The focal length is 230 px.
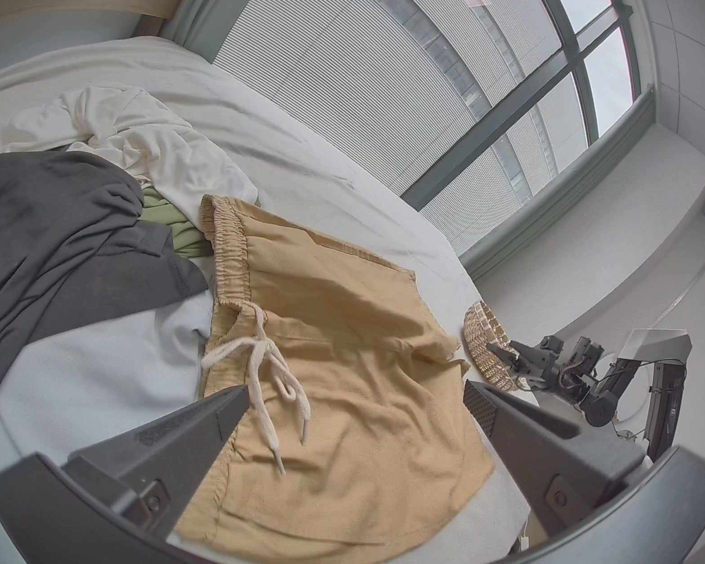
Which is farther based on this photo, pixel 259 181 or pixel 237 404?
pixel 259 181

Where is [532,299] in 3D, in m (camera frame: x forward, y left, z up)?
(1.651, -1.507, -0.157)

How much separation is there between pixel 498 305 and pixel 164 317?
222.8 cm

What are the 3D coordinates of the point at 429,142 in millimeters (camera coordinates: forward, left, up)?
(1194, -456, 814)

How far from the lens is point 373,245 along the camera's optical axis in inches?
20.79

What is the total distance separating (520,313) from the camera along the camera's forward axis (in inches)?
67.05

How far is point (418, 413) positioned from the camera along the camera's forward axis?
29.5cm

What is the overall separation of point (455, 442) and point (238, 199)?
17.45 inches

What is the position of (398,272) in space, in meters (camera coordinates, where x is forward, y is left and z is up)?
(0.532, -0.105, 0.023)

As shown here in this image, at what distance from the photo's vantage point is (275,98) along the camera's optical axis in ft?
2.79

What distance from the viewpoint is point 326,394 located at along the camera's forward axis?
219 mm

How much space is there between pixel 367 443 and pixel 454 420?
0.601 feet

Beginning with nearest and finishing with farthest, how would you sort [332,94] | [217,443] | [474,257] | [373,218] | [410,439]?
[217,443], [410,439], [373,218], [332,94], [474,257]

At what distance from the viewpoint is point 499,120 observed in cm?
103.0

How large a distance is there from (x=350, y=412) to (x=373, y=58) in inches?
51.74

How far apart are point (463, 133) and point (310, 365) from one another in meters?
1.54

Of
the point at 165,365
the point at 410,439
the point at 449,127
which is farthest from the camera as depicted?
the point at 449,127

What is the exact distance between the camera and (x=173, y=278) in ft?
0.51

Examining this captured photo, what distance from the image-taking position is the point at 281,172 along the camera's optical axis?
0.43 meters

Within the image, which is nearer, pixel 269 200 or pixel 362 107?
pixel 269 200

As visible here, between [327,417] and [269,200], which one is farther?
[269,200]

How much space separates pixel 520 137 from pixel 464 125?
0.39 meters

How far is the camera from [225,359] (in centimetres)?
16.4
